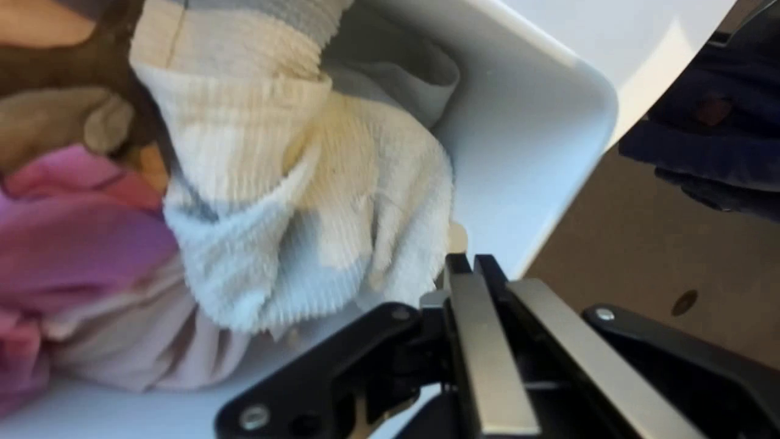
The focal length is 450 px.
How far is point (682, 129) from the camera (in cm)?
104.8
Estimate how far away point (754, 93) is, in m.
0.939
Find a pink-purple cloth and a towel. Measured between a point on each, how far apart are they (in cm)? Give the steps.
Pink-purple cloth: pixel (88, 239), depth ≈ 21.4 cm
Towel: pixel (309, 196), depth ≈ 23.3 cm
Offset across the image ≈ 10.5 cm
Depth offset = 23.3 - 21.4 = 1.9 cm
Distance = sqrt(offset across the image^2 + depth offset^2) = sqrt(10.5^2 + 1.9^2) = 10.7 cm
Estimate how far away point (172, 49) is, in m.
0.186
